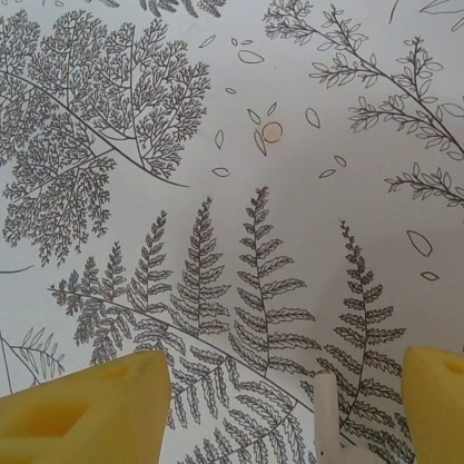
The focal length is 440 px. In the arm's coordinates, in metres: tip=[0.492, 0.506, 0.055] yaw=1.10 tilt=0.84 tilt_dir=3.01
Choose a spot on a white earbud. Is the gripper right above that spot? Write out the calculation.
White earbud: at (357, 454)
Going straight down, the gripper lands at: (321, 365)
Error right in the picture ≈ 0.008 m
Error up in the picture ≈ -0.022 m
Picture right, in the arm's axes = (cos(yaw), sin(yaw)) = (cos(1.10), sin(1.10)) = (0.454, 0.891)
Picture up, in the arm's axes = (-sin(yaw), cos(yaw)) = (-0.891, 0.454)
Move = error right × picture right + error up × picture up = 0.008 × (0.454, 0.891) + (-0.022) × (-0.891, 0.454) = (0.023, -0.003) m
New position = tip + move = (0.492, 0.506) + (0.023, -0.003) = (0.515, 0.503) m
Distance to move = √(0.023² + (-0.003)²) = 0.023 m
Lined up (within 0.02 m)? 0.023 ≥ 0.02, so no
